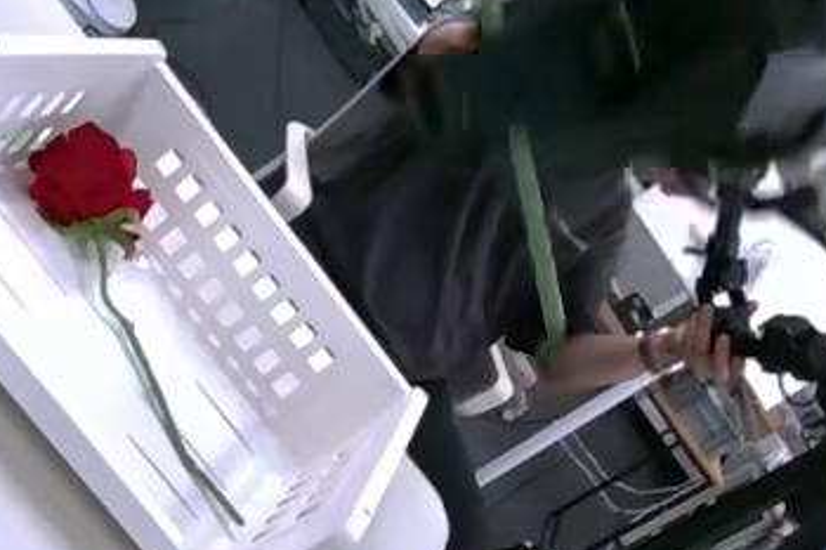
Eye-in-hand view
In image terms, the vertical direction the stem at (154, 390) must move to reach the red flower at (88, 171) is up.
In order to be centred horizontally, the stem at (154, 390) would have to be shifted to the right.
